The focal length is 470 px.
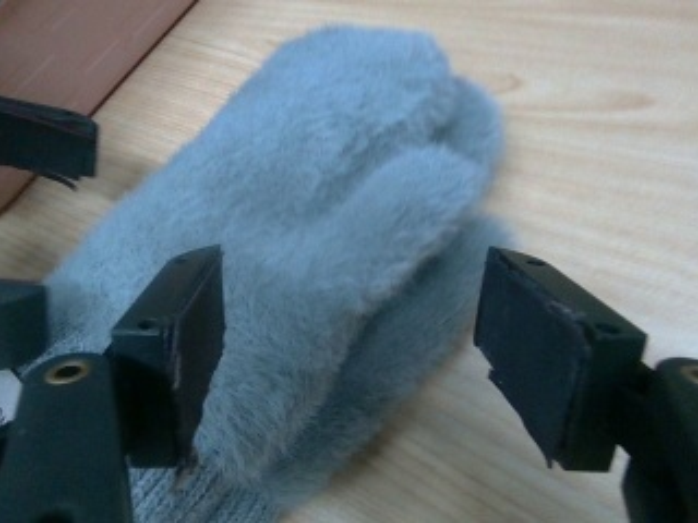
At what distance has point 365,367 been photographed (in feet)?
0.521

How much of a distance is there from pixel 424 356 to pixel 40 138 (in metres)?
0.159

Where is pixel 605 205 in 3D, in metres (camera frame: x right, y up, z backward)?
(0.092, 0.020, -0.181)

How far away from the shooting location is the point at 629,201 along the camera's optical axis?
18.0 cm

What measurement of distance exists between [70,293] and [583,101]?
0.208 m

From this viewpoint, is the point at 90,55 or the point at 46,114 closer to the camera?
the point at 46,114

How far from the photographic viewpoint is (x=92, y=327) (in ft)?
0.407

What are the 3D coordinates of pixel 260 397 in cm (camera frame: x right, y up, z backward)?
(-2.3, -3.6, -12.2)

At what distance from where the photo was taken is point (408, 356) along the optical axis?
6.29 inches

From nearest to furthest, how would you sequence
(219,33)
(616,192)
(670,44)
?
(616,192)
(670,44)
(219,33)

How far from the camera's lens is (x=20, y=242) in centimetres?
22.1

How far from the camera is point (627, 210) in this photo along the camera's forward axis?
17.9cm

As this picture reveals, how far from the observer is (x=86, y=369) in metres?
0.059

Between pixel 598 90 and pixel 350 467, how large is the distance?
7.15 inches

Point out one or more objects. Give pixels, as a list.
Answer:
- mitten [356,208]

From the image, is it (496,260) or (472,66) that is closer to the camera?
(496,260)

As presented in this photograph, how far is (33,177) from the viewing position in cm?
24.3

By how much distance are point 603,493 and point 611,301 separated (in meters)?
0.059
